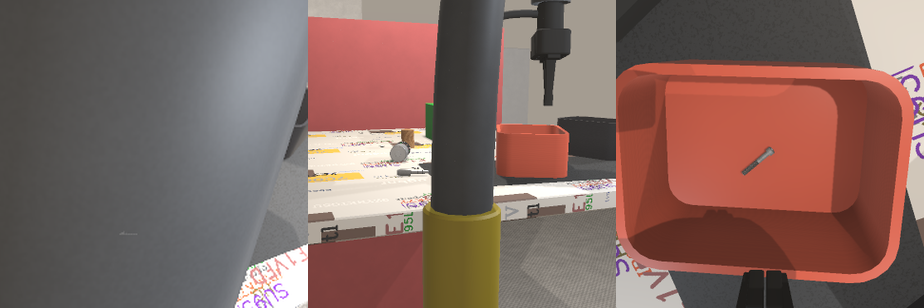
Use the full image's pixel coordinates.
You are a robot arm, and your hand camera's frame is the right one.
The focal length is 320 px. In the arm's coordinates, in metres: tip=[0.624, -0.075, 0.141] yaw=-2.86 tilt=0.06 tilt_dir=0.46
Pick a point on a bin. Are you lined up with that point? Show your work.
Bin: pixel (787, 198)
Spot straight below the gripper: (773, 181)
Gap right in the picture ≈ 0.011 m
Gap up in the picture ≈ -0.013 m
Picture right, in the arm's axes = (cos(yaw), sin(yaw)) = (cos(-2.86), sin(-2.86)) = (-0.961, -0.278)
Picture up, in the arm's axes = (-sin(yaw), cos(yaw)) = (0.278, -0.961)
Move = gap right × picture right + gap up × picture up = 0.011 × (-0.961, -0.278) + (-0.013) × (0.278, -0.961) = (-0.014, 0.009) m
Target = tip + move = (0.624, -0.075) + (-0.014, 0.009) = (0.610, -0.066) m
Length of the move = √((-0.014)² + 0.009²) = 0.017 m
Lined up (within 0.02 m)? 0.017 < 0.02, so yes
